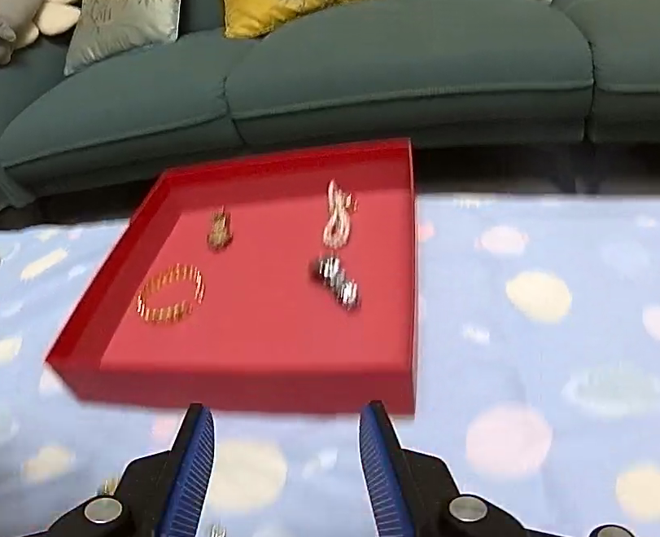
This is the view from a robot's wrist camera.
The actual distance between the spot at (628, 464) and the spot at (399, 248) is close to 23 cm.
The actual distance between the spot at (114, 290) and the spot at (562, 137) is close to 86 cm.
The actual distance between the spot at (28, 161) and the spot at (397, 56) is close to 93 cm.
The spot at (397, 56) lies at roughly 84 cm from the camera.
